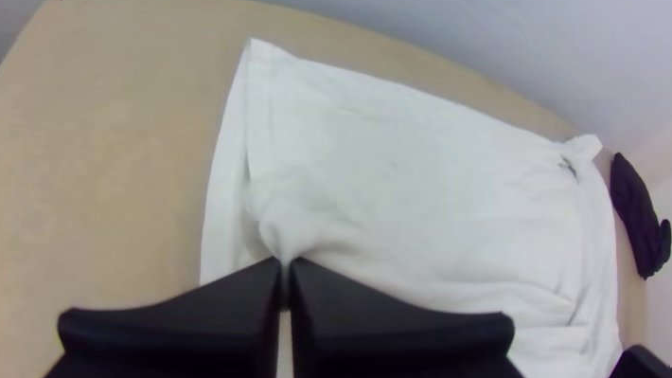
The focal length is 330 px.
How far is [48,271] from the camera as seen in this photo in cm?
14.7

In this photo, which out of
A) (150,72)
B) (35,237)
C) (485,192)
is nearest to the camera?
(35,237)

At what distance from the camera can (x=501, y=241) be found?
30.3 centimetres

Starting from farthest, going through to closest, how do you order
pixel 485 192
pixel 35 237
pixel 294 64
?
pixel 485 192 → pixel 294 64 → pixel 35 237

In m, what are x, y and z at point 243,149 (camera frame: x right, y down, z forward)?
(-0.069, -0.030, 0.236)

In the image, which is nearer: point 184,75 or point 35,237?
point 35,237

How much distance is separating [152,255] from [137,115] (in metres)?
0.111

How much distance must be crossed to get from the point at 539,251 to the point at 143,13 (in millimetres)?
502

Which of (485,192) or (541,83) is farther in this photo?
(541,83)

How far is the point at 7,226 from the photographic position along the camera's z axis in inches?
5.51

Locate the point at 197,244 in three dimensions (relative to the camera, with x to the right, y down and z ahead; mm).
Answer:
(-89, 37, 197)

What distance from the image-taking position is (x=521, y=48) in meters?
0.411

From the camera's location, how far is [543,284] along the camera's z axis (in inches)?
12.16

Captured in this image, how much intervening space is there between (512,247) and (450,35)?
280mm

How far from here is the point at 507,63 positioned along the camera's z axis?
44.1 centimetres

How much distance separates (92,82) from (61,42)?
7.6 centimetres

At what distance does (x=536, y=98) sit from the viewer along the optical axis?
52.0 centimetres

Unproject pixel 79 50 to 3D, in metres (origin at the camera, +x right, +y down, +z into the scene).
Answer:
(-0.228, -0.128, 0.209)

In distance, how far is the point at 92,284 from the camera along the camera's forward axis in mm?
158

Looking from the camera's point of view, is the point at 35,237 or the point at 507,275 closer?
the point at 35,237

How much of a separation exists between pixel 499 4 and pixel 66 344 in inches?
18.99

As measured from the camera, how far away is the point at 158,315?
4.4 centimetres

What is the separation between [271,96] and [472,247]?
227mm
